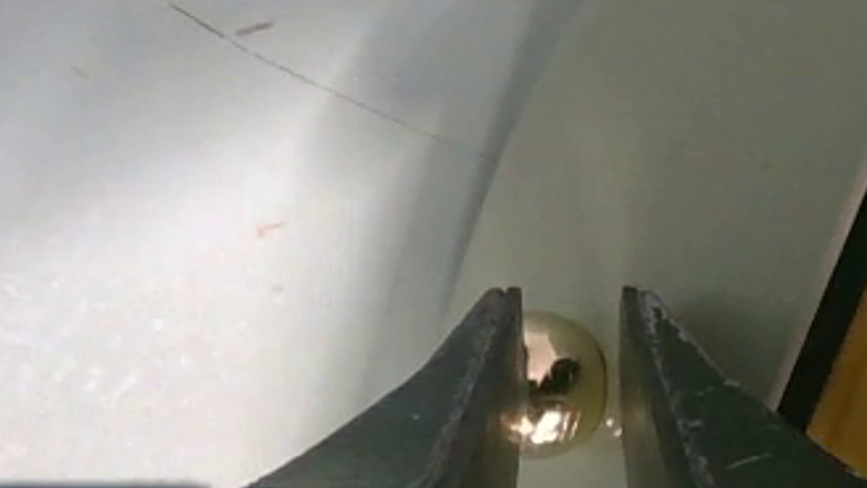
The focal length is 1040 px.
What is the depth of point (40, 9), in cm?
15.6
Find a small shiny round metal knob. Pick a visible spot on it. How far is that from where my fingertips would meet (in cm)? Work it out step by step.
Where the fingertips would meet: pixel (567, 305), depth ≈ 14.9 cm
Small shiny round metal knob: pixel (559, 412), depth ≈ 15.1 cm
Ahead = object depth − fingertip depth = 15.1 − 14.9 = 0.2 cm
Right of the fingertips ≈ -0.1 cm
Down from the fingertips ≈ 1.6 cm
Straight-line distance = √(ahead² + right² + down²) = √(0.2² + (-0.1)² + 1.6²) = 1.6 cm
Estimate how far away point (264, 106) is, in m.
0.183
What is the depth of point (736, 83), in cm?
14.4
